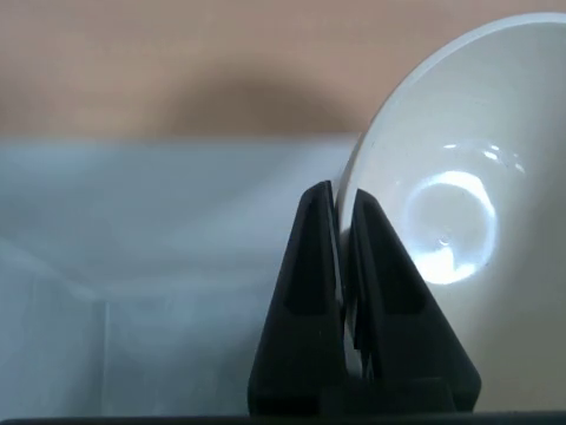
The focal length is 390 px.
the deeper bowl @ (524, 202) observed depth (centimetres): 15
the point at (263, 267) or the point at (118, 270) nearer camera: point at (118, 270)
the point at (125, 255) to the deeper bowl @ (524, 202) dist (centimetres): 49
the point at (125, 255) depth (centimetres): 53
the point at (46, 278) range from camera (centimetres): 58
